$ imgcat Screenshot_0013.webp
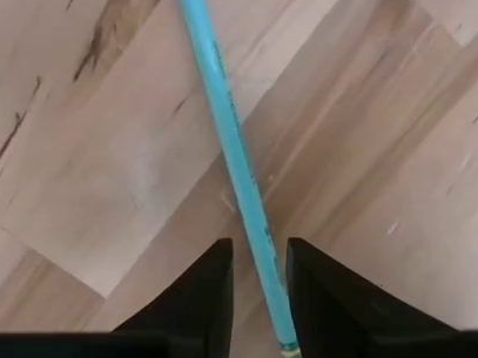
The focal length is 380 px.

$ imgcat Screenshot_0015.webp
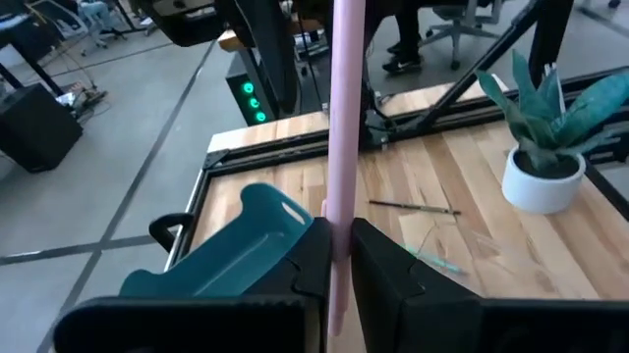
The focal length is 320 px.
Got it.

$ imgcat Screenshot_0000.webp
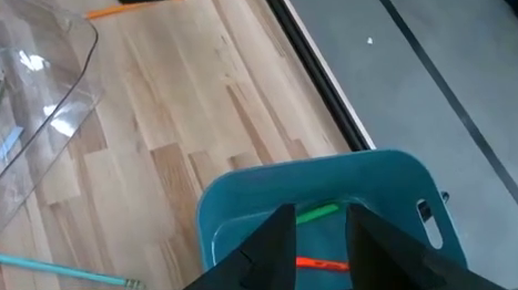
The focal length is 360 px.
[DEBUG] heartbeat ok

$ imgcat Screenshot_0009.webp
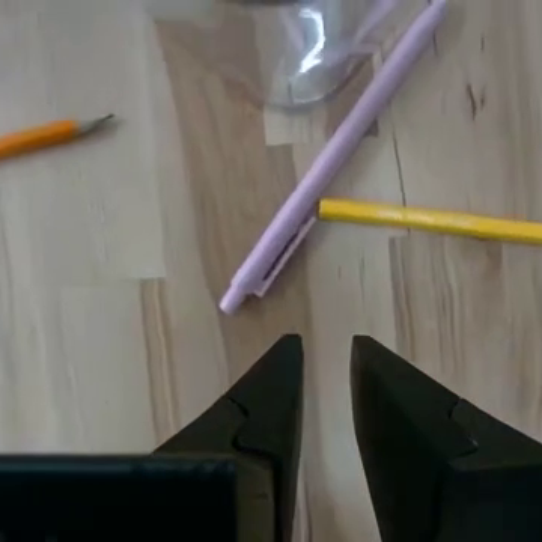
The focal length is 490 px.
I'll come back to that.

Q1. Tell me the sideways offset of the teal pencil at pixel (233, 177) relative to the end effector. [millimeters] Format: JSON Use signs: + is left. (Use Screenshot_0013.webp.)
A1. {"left_mm": 9}

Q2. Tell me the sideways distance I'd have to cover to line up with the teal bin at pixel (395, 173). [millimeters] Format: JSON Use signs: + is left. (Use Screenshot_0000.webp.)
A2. {"left_mm": -121}

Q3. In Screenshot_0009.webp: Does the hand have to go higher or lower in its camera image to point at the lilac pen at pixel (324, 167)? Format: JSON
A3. {"value": "up"}

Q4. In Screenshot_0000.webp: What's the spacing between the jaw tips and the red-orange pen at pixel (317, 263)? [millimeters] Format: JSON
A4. {"value_mm": 377}

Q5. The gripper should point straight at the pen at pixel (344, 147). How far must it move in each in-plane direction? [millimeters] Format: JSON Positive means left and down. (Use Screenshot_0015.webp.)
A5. {"left_mm": 2, "down_mm": -32}

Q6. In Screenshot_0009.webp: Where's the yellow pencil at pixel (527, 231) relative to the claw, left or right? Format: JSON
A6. {"value": "right"}

